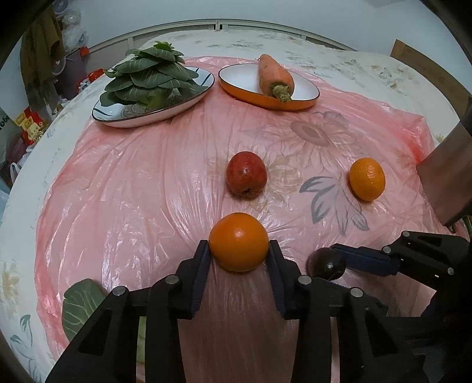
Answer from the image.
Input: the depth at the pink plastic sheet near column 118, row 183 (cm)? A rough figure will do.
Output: I'd say 13 centimetres.
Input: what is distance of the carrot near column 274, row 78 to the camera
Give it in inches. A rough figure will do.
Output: Close to 8 inches.
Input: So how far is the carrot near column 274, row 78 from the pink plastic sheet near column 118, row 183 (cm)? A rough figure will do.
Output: Estimated: 22 centimetres.
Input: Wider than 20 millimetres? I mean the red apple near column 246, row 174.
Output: Yep
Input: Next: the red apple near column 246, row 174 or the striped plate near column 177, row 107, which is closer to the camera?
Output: The red apple is closest.
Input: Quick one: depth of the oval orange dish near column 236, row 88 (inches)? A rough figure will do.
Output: Approximately 8 inches.
